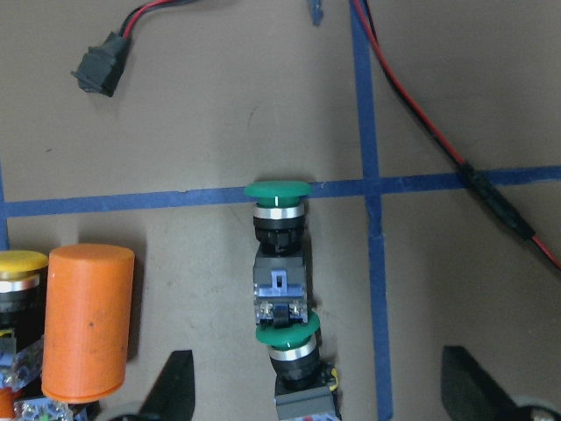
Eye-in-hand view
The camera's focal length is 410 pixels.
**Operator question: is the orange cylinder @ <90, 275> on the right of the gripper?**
no

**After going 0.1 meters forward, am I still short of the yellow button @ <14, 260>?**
no

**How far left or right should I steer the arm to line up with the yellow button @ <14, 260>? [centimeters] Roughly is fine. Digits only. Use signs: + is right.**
-17

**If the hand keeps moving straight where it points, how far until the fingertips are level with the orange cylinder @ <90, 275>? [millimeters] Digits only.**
61

